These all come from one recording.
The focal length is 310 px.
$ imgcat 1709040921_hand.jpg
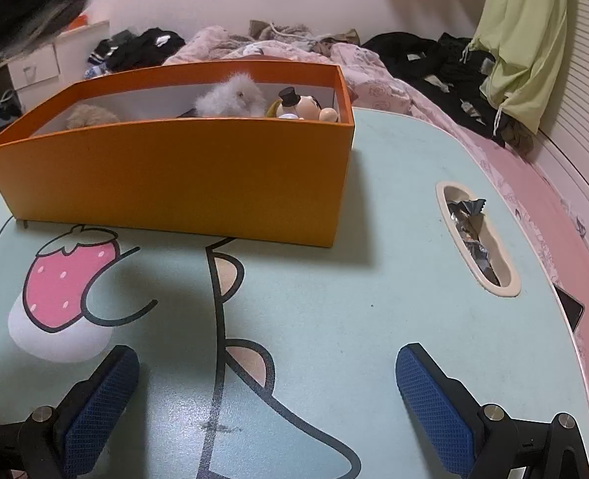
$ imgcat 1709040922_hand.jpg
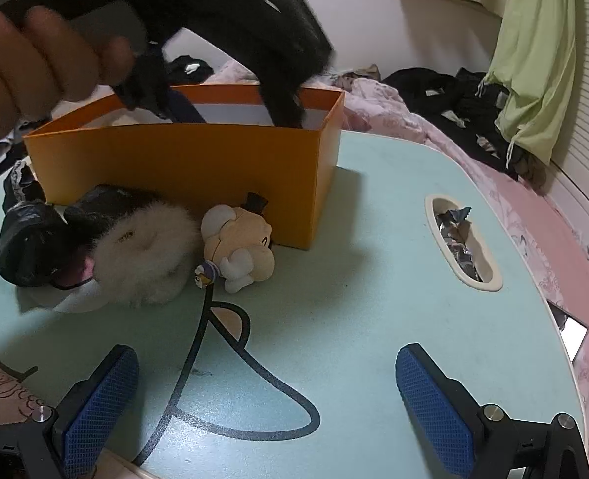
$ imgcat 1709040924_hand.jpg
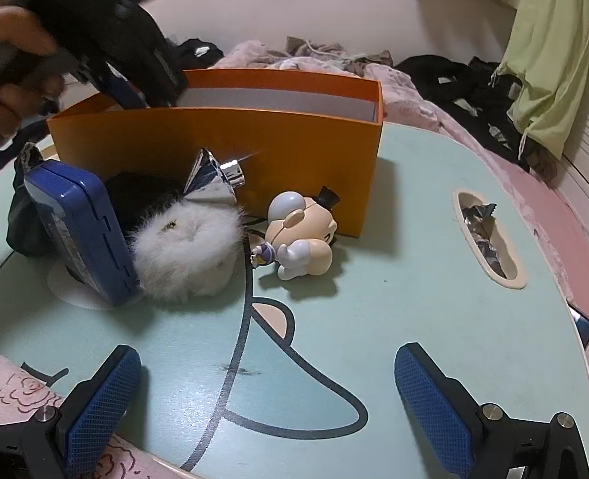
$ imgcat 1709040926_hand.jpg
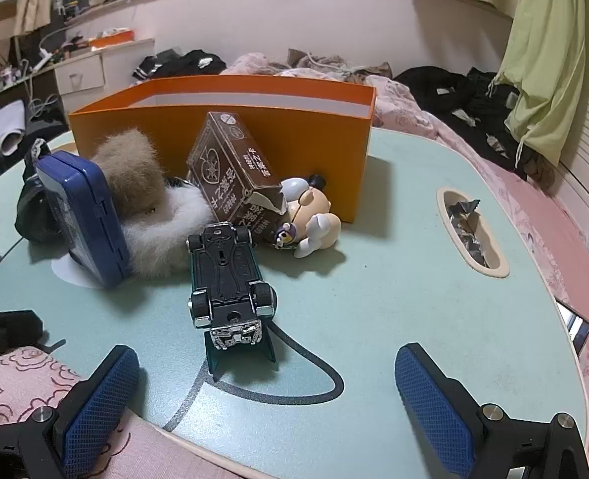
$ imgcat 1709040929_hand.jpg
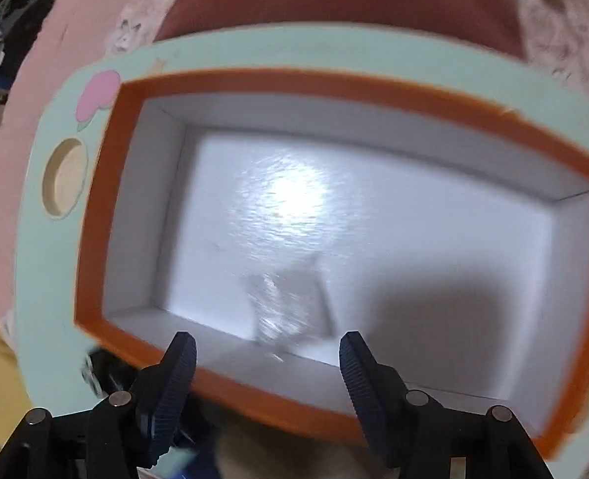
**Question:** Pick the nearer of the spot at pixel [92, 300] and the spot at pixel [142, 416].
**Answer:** spot at pixel [142, 416]

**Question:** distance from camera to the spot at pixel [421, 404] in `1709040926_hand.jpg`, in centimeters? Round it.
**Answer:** 9

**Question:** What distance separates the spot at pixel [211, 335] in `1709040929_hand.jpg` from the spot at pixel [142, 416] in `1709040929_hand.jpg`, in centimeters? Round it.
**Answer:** 12

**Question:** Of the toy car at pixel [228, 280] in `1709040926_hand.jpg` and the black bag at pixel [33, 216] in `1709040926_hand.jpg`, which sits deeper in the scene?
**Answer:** black bag

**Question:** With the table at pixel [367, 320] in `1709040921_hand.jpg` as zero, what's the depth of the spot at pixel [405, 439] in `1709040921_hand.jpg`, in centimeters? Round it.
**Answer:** -4

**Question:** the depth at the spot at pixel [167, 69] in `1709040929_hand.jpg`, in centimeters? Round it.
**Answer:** 21

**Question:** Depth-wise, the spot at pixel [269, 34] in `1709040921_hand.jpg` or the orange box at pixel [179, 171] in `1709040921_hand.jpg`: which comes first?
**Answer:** orange box at pixel [179, 171] in `1709040921_hand.jpg`

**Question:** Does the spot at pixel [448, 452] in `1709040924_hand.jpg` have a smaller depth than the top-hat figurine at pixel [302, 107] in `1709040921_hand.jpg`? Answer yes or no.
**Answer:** yes

